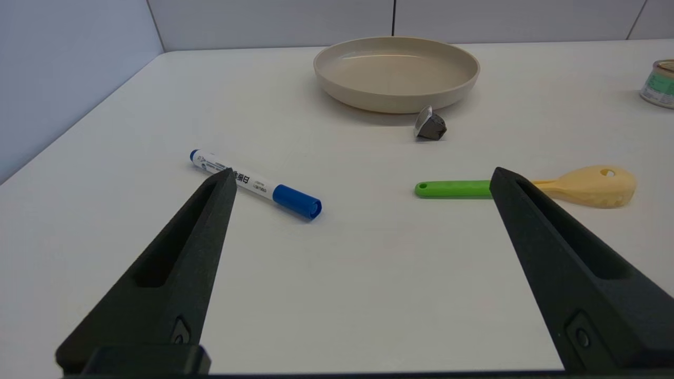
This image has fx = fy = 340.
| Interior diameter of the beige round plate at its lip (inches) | 8.1 |
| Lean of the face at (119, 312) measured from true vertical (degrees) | 83 |
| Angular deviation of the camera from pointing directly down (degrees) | 51 |
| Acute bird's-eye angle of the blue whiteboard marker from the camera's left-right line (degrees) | 33 |
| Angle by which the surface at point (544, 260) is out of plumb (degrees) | 2 |
